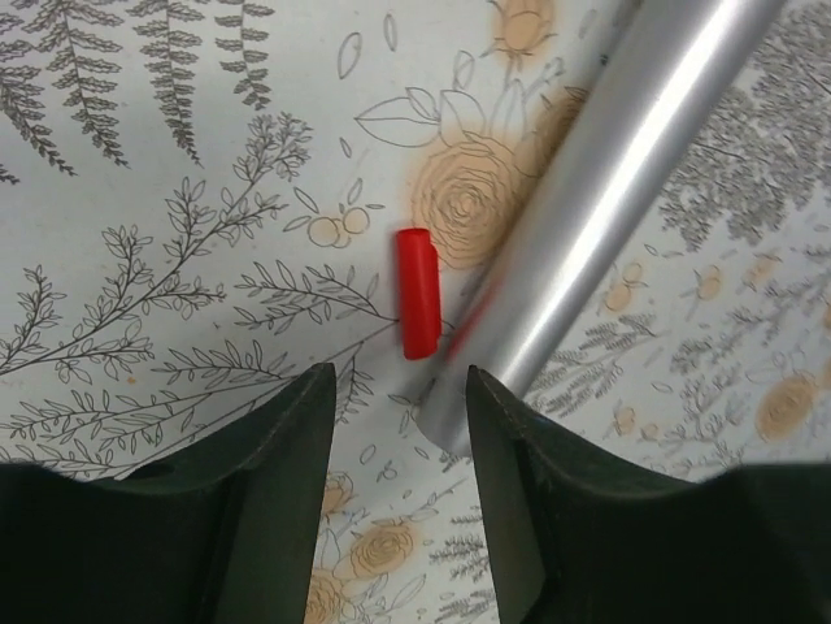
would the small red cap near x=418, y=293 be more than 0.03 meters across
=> nope
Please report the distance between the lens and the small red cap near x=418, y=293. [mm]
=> Around 162 millimeters.
